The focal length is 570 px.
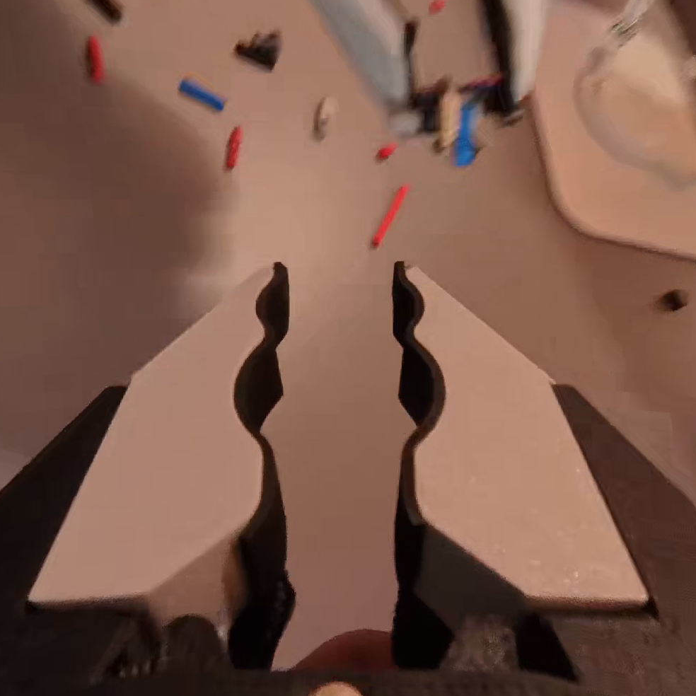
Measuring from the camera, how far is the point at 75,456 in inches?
3.15

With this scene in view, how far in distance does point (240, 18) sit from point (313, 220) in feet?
0.438

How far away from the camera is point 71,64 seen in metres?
0.265

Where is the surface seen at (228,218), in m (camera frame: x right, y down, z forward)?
(-0.058, -0.064, 0.271)

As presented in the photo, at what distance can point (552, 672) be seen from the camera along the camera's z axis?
0.064 metres

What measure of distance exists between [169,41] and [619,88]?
0.331 metres

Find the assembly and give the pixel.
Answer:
[462,124]

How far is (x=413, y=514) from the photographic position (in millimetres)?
74

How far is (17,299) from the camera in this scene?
22.1 centimetres

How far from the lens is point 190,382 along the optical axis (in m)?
0.094

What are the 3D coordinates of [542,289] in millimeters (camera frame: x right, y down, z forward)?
(114, -37, 337)

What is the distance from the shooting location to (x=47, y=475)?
0.255 ft

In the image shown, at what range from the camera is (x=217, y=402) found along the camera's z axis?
9.0 centimetres
